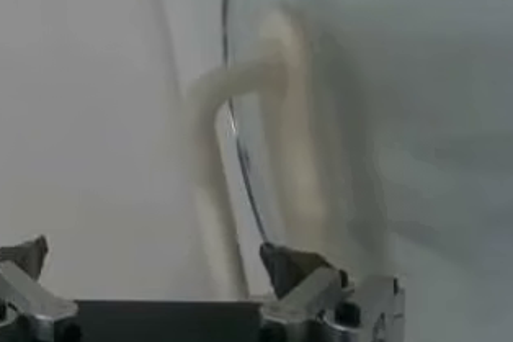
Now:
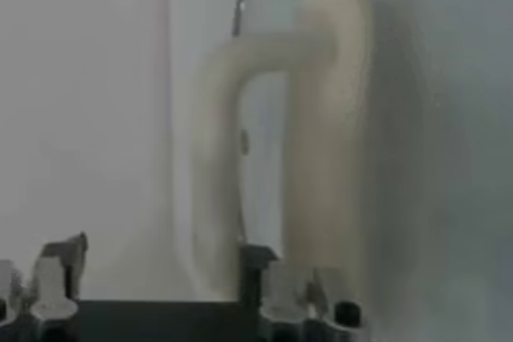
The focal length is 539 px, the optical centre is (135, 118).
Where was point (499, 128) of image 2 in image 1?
[418, 106]
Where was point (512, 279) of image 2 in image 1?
[454, 222]
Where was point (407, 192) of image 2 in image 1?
[373, 170]
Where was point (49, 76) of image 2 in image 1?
[77, 127]
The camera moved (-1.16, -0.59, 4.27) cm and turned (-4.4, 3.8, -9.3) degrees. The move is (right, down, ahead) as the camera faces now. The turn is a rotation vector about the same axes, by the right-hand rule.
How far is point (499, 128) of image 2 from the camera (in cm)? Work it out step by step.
Match in image 1: (418, 106)
Lens distortion: small
With the camera's turn undone = (418, 106) rotated by (4.4, -3.8, 9.3) degrees = (376, 107)
Parallax in x = 376 - 499 = -123 px
Pixels from centre = 376 - 135 = 241 px
Depth = (focal length * move right - pixels from centre * move ahead) / parallax = (539 * (-1.16) - 241 * 4.27) / (-123) = (-625.24 - 1029.07) / (-123) = -1654.31 / (-123) = 13.4 cm
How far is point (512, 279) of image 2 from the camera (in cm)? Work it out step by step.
Match in image 1: (454, 222)
Lens distortion: too large to triangulate
Depth ~ 13.6 cm
